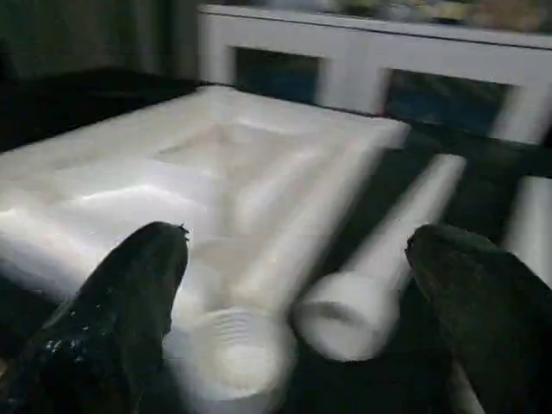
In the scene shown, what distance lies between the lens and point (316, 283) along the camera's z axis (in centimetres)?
30.2

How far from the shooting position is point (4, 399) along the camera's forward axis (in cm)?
4.7

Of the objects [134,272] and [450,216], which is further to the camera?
[450,216]

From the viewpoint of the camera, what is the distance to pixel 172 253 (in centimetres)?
8.9

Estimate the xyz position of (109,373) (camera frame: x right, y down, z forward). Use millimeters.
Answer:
(-30, 29, 61)

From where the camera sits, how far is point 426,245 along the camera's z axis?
8.9 centimetres

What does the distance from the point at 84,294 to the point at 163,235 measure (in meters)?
0.025

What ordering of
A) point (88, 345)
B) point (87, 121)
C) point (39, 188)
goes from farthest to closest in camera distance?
1. point (87, 121)
2. point (39, 188)
3. point (88, 345)

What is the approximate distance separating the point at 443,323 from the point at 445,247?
1.9 centimetres

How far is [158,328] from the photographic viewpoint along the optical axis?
81 mm

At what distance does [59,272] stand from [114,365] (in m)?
0.244

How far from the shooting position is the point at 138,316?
0.072 m

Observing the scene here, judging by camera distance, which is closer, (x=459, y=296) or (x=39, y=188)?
(x=459, y=296)

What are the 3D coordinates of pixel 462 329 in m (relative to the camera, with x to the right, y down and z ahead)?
(0.041, 0.026, 0.076)

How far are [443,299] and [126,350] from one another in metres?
0.072

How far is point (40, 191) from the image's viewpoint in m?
0.329

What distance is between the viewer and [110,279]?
0.069 meters
